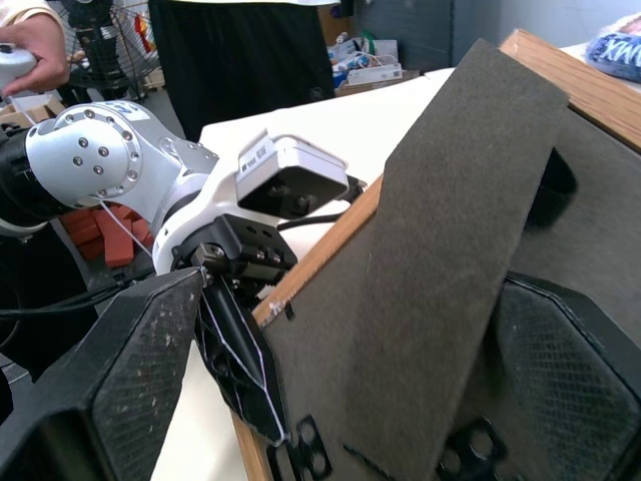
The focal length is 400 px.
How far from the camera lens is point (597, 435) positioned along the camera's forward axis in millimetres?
62

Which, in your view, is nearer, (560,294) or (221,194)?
(560,294)

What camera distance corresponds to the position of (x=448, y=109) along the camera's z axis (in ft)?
0.343

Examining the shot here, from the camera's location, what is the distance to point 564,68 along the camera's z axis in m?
0.112

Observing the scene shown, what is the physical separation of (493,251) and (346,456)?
0.068 m

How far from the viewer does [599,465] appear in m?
0.062

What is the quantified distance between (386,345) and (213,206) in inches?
4.50

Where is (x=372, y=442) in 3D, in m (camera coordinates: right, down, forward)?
(0.015, 0.052, 0.101)

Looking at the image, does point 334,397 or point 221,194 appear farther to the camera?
point 221,194

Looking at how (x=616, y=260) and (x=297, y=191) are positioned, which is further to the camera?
(x=297, y=191)

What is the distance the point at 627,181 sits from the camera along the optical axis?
9.8cm

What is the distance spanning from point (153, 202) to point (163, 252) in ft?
0.169

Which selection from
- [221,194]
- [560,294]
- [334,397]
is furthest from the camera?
[221,194]

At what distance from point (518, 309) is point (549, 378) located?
14mm

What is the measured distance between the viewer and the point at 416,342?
96 mm

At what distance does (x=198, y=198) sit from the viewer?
189mm

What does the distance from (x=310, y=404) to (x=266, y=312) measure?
43mm

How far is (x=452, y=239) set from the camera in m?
0.093

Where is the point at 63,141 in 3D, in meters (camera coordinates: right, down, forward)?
(-0.139, -0.054, 0.216)

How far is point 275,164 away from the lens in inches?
6.52

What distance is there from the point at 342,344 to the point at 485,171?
0.064 meters

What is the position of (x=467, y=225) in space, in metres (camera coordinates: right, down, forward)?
(0.035, -0.003, 0.092)

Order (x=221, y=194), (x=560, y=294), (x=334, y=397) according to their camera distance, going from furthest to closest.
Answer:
(x=221, y=194), (x=334, y=397), (x=560, y=294)
